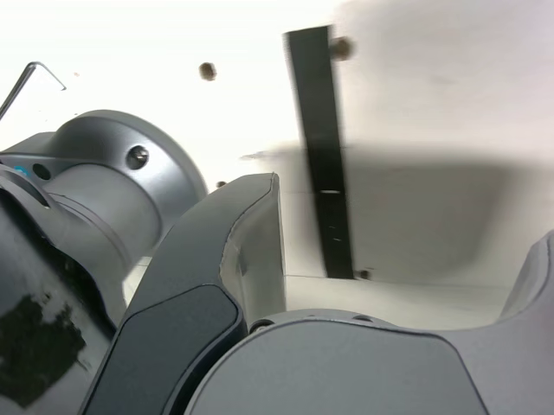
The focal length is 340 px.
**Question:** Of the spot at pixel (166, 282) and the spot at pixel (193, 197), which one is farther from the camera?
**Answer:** Looks like the spot at pixel (193, 197).

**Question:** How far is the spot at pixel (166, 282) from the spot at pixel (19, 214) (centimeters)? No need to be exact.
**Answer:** Estimated: 8 cm.

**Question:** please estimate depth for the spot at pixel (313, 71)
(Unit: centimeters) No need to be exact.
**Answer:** It's roughly 15 cm from the lens.

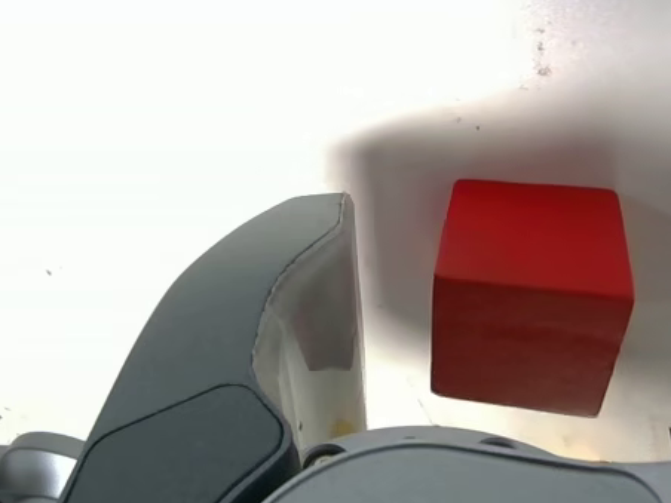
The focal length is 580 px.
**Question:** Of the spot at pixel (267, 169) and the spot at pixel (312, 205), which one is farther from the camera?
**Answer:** Looks like the spot at pixel (267, 169).

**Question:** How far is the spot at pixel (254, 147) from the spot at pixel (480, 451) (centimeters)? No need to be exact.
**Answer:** Estimated: 12 cm.

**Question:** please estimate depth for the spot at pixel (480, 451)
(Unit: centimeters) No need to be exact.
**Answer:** It's roughly 6 cm from the lens.

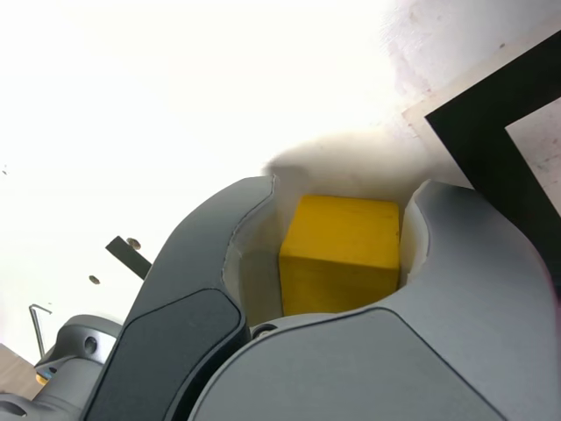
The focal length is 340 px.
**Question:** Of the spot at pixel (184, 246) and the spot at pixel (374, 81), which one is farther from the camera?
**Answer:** Looks like the spot at pixel (374, 81).

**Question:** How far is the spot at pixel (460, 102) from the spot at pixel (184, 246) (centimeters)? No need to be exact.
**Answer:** Estimated: 10 cm.

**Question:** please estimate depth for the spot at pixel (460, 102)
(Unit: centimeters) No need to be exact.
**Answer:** It's roughly 11 cm from the lens.

